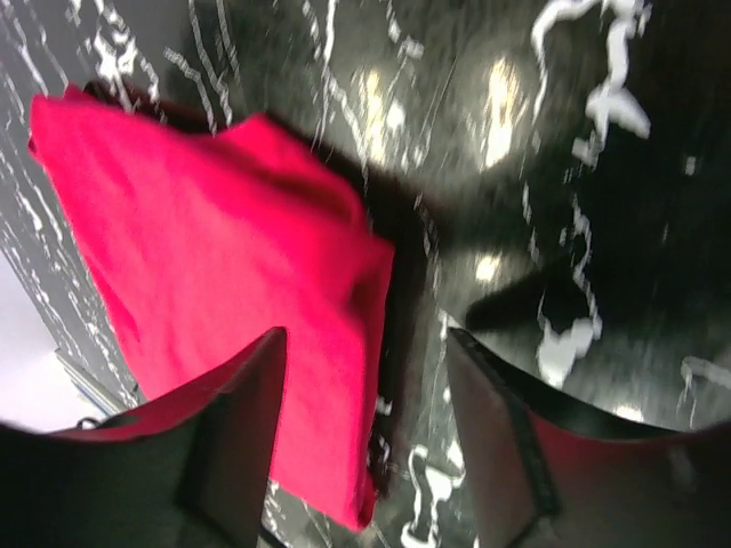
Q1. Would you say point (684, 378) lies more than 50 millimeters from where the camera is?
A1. yep

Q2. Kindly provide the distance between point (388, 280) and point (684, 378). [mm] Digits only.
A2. 92

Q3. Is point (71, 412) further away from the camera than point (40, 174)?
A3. yep

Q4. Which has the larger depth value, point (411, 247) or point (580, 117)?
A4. point (411, 247)

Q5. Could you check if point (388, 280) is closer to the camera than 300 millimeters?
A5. yep

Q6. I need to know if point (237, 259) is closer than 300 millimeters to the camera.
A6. yep

